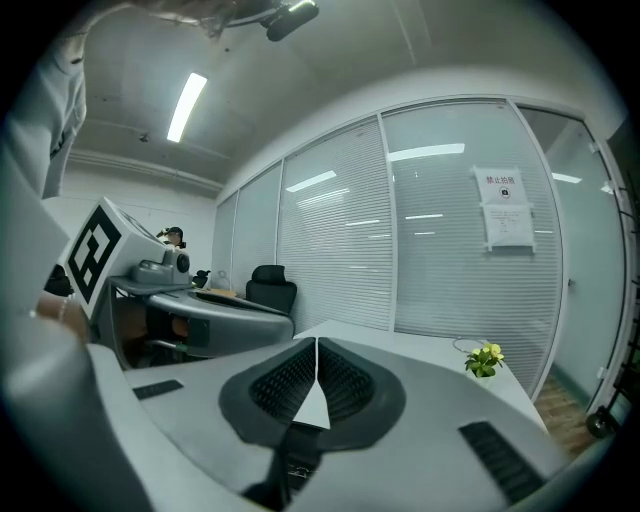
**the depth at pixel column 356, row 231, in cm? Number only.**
96.2

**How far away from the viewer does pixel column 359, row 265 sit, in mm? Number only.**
937

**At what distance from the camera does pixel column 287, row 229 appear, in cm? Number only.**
134.1

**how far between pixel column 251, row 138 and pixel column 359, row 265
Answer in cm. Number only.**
281.4

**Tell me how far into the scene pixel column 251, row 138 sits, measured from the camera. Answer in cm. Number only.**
206.3

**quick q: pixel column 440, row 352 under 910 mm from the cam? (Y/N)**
Y.

